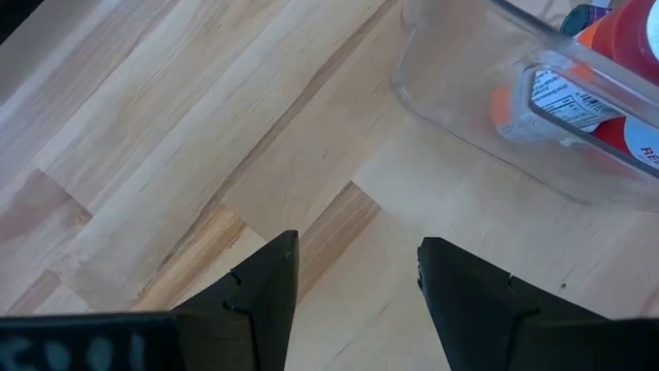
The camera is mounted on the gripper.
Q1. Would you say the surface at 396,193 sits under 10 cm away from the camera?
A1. no

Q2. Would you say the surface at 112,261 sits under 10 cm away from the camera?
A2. no

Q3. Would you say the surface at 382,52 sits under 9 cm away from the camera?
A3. no

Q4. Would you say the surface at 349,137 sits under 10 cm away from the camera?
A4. no

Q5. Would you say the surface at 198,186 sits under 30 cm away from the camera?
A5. yes

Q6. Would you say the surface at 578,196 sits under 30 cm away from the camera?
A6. yes

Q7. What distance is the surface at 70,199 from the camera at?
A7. about 17.2 cm

